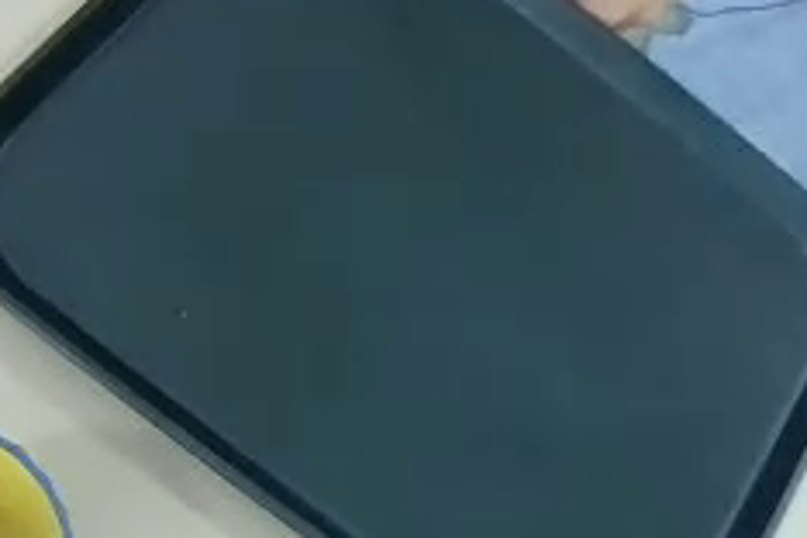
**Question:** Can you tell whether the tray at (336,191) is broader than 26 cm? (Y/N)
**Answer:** Y

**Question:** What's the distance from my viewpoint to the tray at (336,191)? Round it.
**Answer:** That's 0.48 m.

